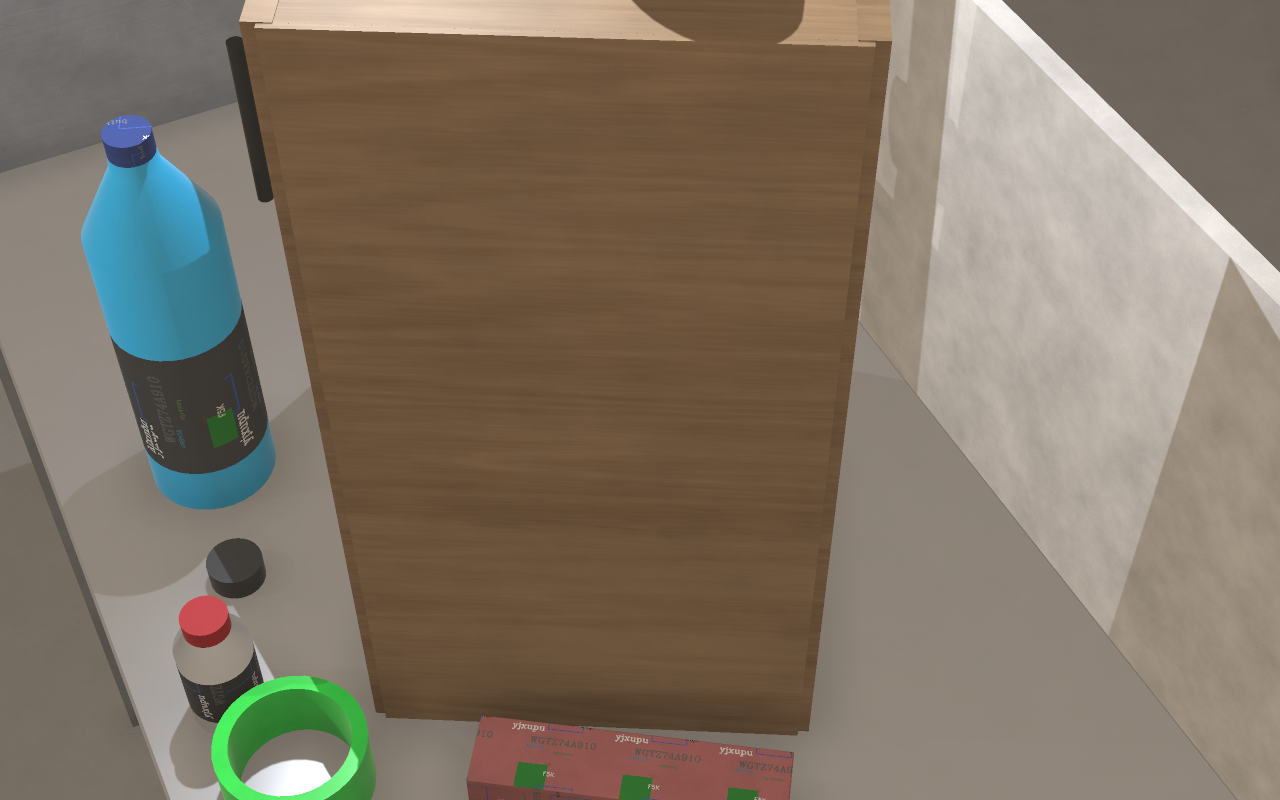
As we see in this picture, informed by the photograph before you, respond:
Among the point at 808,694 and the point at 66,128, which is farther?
the point at 66,128

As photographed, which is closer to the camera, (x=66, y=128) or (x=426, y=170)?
(x=426, y=170)

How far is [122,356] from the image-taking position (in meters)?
1.239

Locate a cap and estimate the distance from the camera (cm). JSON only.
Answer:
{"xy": [236, 568], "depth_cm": 128.4}

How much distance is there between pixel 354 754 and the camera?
3.783 ft

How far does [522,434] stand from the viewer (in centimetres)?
100.6

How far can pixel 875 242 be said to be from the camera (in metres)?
1.737

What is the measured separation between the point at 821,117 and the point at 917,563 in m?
0.541

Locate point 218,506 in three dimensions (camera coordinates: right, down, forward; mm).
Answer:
(-298, 75, 1339)

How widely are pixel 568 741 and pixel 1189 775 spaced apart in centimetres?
39.3

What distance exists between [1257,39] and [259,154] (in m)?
2.223

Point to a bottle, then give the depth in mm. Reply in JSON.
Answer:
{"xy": [177, 324], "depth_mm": 1202}

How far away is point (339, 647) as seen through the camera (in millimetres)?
1263

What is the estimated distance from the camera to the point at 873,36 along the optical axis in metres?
0.807

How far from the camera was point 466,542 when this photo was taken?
3.545ft

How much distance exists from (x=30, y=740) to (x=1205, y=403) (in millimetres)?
1429

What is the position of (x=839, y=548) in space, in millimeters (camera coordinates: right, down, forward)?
(139, 103, 1316)

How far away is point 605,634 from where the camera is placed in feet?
3.748

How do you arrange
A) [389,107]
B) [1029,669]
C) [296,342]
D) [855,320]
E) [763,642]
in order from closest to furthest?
[389,107] < [855,320] < [763,642] < [1029,669] < [296,342]
